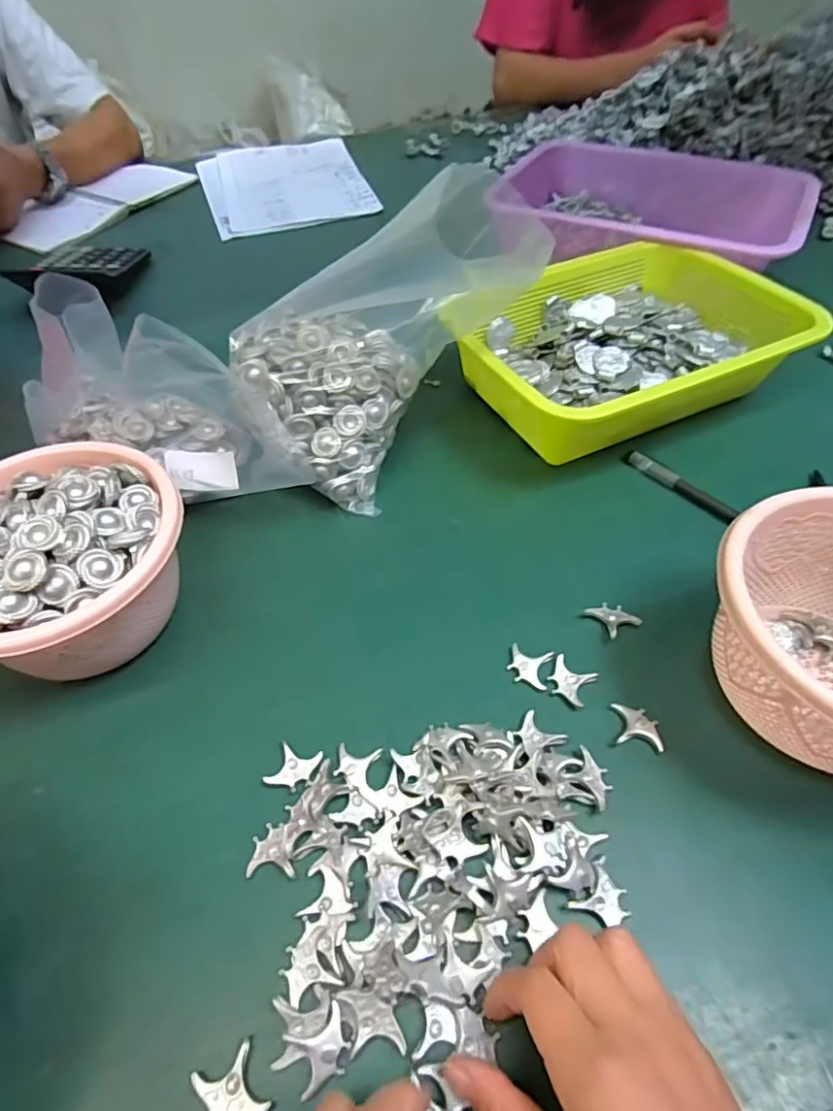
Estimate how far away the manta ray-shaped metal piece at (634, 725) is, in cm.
30.9
